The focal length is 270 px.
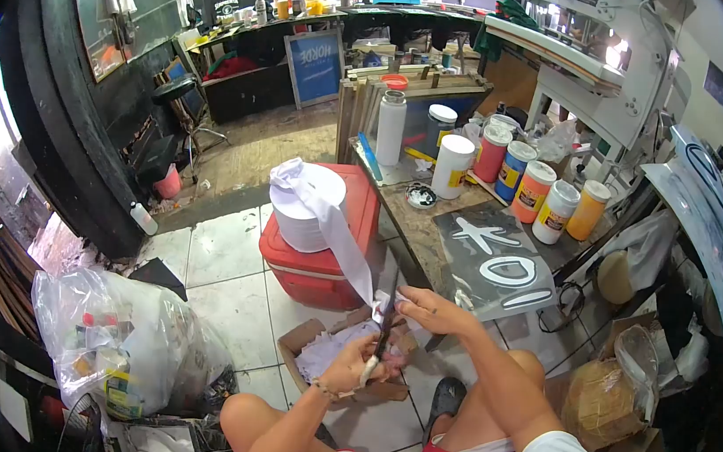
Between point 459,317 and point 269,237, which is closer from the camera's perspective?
point 459,317

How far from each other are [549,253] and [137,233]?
183.0 centimetres

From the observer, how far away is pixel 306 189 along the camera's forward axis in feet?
2.21

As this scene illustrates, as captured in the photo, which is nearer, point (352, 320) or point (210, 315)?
point (352, 320)

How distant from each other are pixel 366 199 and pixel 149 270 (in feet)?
3.76

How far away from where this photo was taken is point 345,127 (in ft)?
4.02

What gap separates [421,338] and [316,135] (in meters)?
1.46

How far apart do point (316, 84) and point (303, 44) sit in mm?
363

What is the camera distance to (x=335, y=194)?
0.68 metres

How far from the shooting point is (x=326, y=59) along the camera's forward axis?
6.166 ft

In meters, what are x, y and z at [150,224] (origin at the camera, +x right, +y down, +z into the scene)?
(-1.151, 0.001, 1.156)

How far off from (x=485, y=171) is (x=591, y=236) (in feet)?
1.43

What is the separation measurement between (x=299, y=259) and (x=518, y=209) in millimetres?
652

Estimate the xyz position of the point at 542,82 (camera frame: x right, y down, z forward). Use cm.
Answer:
(71.3, -56.6, 78.5)

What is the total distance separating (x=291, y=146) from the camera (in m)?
1.72

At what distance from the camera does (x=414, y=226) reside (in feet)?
2.34

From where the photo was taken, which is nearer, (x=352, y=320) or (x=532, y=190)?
(x=532, y=190)

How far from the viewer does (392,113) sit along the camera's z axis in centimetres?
75.0

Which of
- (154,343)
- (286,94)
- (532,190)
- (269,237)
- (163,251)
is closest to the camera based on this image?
(154,343)

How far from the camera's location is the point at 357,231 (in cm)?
79.2

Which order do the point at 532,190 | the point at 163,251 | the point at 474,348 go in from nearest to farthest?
the point at 474,348 < the point at 532,190 < the point at 163,251

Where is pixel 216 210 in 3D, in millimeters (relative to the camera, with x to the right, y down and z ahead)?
(-770, -79, 1294)

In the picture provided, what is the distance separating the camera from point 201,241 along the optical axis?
1156 millimetres
